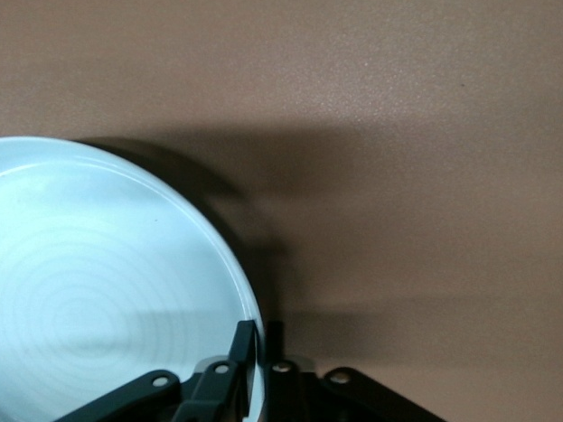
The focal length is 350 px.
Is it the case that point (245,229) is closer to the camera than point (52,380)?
Yes

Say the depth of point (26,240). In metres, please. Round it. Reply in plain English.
From the viewpoint of this photo, point (26,240) is 0.16 m away.

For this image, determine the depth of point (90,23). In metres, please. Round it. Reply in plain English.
The camera depth at point (90,23) is 0.14 m.

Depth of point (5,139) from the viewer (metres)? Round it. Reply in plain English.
Point (5,139) appears at a camera distance of 0.14 m.

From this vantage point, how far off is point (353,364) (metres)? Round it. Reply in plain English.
The range from the camera to point (353,364) is 0.16 m.

